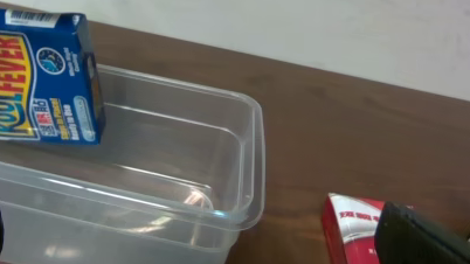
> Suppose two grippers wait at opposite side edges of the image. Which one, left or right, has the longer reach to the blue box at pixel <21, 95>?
Right
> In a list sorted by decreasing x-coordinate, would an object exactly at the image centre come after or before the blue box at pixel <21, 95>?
Before
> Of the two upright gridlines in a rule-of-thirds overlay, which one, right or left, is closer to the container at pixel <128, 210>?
Left
